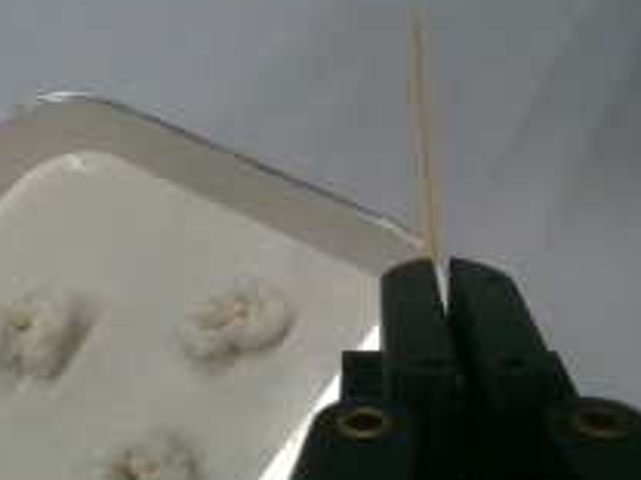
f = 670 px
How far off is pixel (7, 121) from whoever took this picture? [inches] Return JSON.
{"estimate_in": 8.1}
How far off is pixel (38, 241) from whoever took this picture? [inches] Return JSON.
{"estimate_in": 7.9}
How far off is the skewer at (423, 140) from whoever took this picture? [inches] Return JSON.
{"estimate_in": 8.3}
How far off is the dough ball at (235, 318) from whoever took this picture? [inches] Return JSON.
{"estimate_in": 6.9}
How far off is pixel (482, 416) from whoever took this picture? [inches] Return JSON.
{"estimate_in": 3.0}
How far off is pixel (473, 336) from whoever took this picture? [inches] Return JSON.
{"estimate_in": 3.2}
